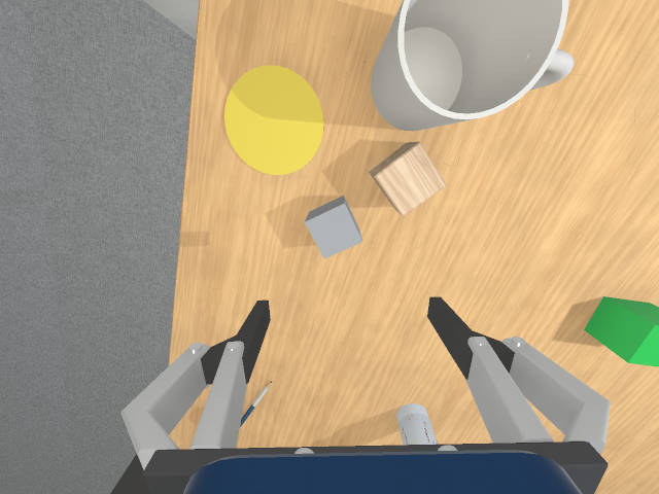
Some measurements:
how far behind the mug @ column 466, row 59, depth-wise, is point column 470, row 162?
About 4.2 cm.
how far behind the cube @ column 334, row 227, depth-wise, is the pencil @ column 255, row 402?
About 13.5 cm.
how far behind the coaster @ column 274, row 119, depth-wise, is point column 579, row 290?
About 6.1 cm.
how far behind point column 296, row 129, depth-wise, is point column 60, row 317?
About 93.5 cm.
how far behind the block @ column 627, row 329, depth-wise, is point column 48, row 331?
About 93.5 cm.
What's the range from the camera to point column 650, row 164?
About 26.0 cm.
